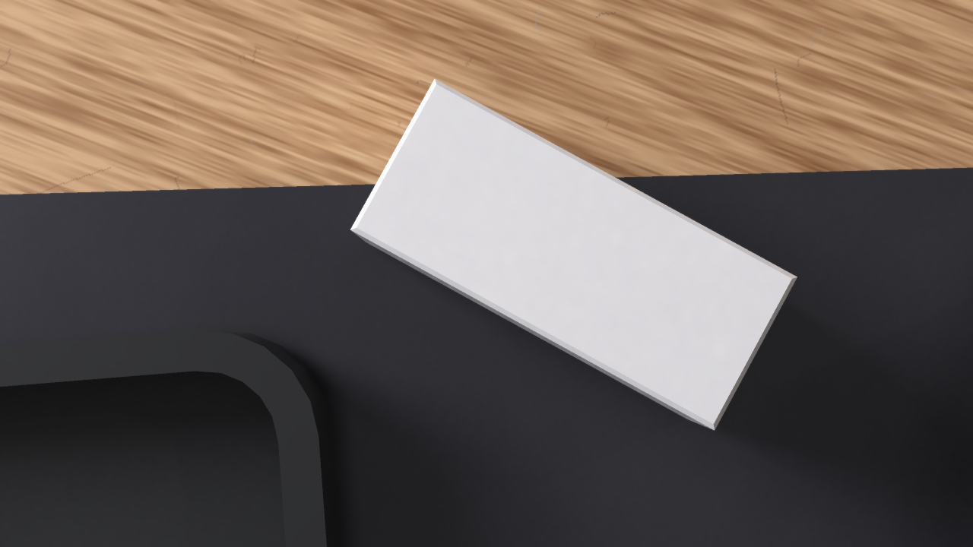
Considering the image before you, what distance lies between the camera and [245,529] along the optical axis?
239 millimetres

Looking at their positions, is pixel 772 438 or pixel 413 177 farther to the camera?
pixel 772 438

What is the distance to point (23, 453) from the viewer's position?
0.24 meters

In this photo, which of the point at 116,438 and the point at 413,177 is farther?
the point at 116,438

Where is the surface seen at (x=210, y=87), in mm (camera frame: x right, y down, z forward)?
(-53, -36, 248)

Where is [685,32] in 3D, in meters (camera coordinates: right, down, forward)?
(0.038, -0.047, 0.249)

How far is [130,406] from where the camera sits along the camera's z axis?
0.786ft

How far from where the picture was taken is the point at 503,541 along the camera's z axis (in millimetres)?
242

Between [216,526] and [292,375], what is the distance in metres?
0.04

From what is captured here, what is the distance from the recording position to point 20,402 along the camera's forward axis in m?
0.24

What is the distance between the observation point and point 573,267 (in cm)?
21.4

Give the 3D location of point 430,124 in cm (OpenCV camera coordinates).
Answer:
(-0.9, -2.5, 21.5)

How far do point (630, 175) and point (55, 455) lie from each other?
12.0 centimetres

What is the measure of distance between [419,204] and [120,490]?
0.264ft

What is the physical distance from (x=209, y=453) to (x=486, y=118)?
8.2 centimetres

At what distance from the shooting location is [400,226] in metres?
0.21

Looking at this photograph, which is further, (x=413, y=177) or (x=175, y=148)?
(x=175, y=148)

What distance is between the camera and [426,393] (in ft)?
0.80

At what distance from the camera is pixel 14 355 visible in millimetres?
224

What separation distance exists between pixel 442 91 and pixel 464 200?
0.02 meters
